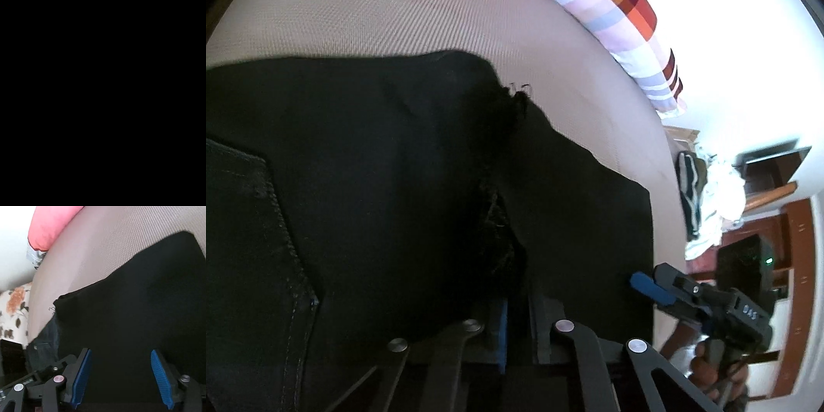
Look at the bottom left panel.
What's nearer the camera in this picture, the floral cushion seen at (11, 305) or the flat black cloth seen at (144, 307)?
It's the flat black cloth.
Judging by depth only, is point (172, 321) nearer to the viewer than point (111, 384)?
Yep
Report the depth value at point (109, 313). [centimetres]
Approximately 18.2 centimeters.
